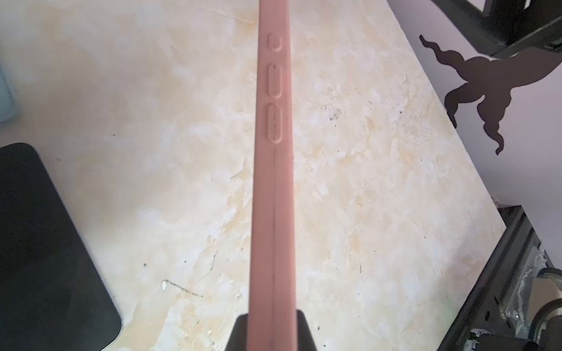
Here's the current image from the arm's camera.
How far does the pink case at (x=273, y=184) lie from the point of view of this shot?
~7.6cm
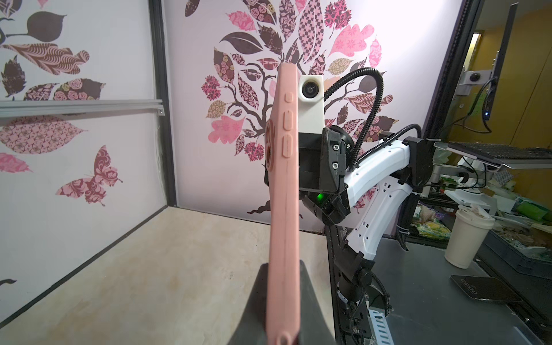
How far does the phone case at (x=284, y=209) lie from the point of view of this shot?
~7.0cm
